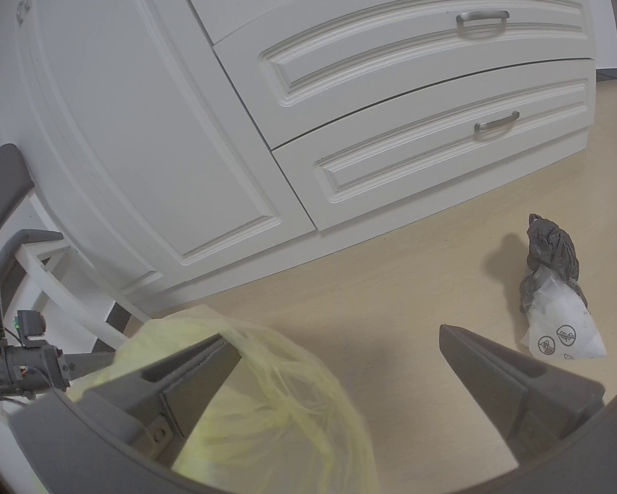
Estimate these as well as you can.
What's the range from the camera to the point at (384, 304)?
The distance between the lens and the point at (384, 304) is 335 millimeters.
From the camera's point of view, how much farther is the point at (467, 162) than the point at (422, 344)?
Taking the point at (422, 344) as the reference, the point at (467, 162) is farther away by 43 millimeters.
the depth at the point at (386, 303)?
The point at (386, 303) lies at roughly 336 millimeters from the camera.
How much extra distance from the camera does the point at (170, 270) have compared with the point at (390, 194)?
With the point at (390, 194) set to zero depth, the point at (170, 270) sits at 161 millimeters.
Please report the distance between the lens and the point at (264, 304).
In this image, the depth of the point at (264, 304) is roughly 477 millimeters.
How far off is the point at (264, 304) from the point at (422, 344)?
Taking depth into account, the point at (422, 344) and the point at (264, 304) are 338 millimeters apart.
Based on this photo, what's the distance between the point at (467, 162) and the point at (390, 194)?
The real-world distance between the point at (467, 162) and the point at (390, 194) is approximately 167 millimeters.
